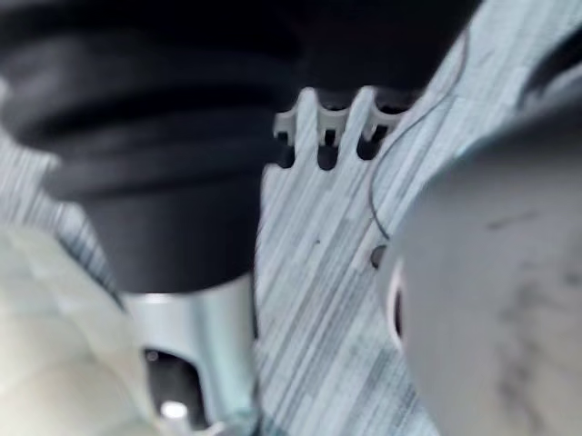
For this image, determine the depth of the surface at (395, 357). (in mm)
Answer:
approximately 529 mm
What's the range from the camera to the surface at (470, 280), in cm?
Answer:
approximately 6.1 cm
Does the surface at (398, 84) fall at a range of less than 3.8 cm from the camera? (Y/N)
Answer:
N
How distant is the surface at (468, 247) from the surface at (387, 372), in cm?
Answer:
approximately 56.7 cm
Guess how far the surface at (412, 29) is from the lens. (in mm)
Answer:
approximately 61 mm
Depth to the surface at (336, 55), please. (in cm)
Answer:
approximately 6.5 cm
